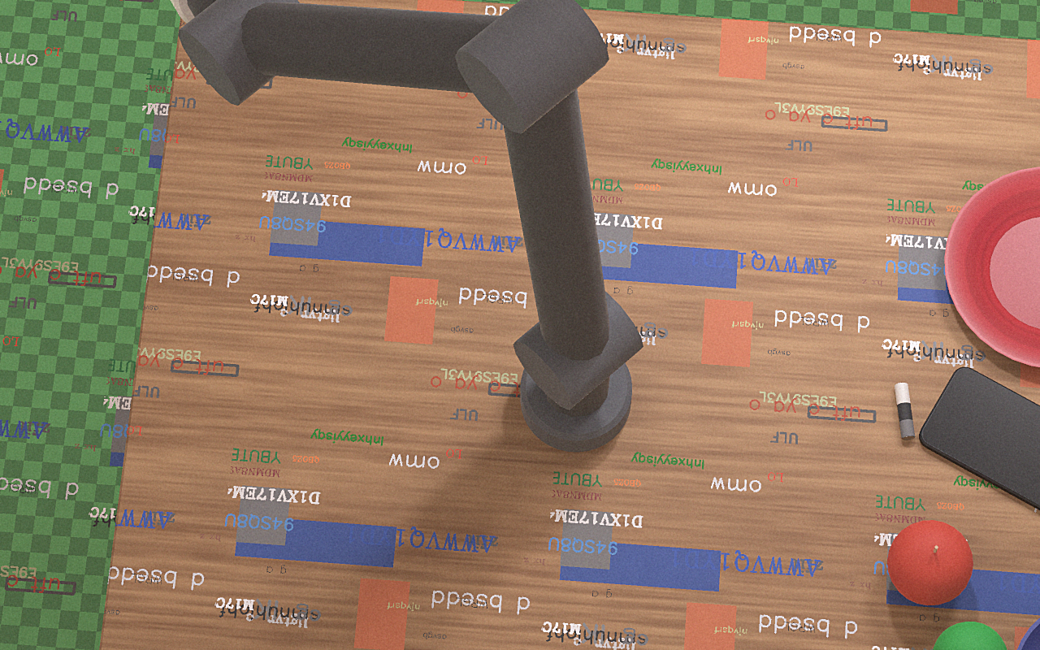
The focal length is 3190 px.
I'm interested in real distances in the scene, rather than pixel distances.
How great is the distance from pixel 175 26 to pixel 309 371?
98.5 centimetres

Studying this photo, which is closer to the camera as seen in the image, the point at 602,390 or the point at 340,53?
the point at 340,53

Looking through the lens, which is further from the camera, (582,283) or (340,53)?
(582,283)

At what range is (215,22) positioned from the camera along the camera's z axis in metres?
2.16

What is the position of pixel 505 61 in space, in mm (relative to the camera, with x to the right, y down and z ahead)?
(-9, -162, 1955)

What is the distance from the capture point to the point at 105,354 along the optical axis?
3242 millimetres

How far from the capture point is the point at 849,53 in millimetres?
2576

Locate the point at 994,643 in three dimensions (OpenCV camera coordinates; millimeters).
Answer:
(349, 235, 2345)

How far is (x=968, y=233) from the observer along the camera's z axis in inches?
98.60

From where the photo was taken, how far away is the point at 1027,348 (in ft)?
8.10

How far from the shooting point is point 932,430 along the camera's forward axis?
245.1 cm

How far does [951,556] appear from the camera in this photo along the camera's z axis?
236.3cm

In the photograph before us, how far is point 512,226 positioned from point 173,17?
37.92 inches

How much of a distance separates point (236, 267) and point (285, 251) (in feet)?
0.13

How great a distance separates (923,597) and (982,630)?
51mm

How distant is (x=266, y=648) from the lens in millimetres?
2398

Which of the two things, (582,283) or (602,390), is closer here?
(582,283)
